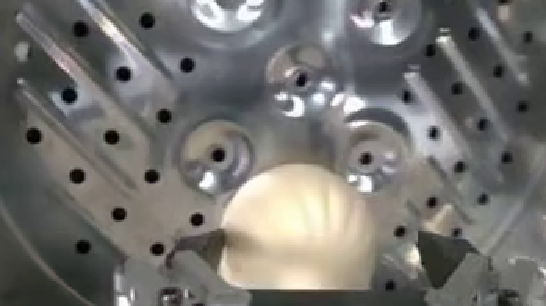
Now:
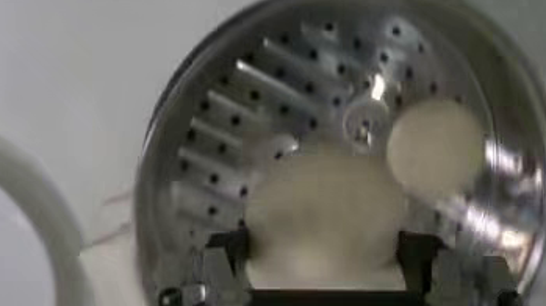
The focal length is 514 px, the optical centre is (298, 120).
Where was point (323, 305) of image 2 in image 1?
on the gripper
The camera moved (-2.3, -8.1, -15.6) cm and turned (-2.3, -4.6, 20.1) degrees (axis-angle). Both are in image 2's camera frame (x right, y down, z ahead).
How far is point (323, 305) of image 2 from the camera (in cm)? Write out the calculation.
In image 1: it moves with the camera, so can't triangulate
Estimated depth ≈ 15.9 cm
